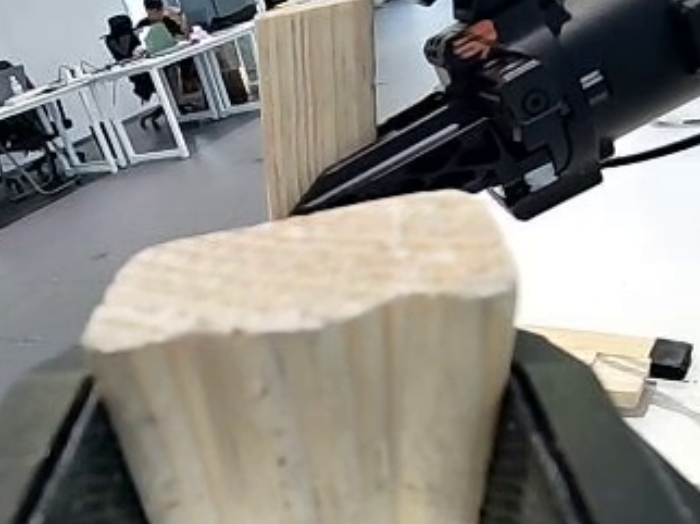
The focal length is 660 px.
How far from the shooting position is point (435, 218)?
8.4 centimetres

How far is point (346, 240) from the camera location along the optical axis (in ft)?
0.267

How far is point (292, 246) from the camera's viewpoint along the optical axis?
0.266 feet

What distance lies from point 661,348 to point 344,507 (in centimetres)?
35.2

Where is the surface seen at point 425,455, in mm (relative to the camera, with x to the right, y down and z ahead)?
(9, 22, 73)

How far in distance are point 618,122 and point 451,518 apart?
16.0cm

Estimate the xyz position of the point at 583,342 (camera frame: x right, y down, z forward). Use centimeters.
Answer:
(14.4, 5.0, 40.1)

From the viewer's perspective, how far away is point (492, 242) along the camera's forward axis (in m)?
0.077

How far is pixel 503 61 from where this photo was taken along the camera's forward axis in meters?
0.197

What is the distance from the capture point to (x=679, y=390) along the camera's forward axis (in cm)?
35.2

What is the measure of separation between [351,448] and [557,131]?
0.148 meters

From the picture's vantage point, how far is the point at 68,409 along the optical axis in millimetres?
67

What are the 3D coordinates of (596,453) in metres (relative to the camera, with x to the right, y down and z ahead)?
(0.023, 0.018, 0.061)

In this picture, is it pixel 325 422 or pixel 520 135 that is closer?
pixel 325 422

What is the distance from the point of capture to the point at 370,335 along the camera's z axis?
0.066m

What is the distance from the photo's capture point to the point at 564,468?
0.060 meters

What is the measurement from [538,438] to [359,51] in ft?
0.569

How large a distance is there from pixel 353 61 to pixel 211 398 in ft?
0.541

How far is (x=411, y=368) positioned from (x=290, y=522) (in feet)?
0.083
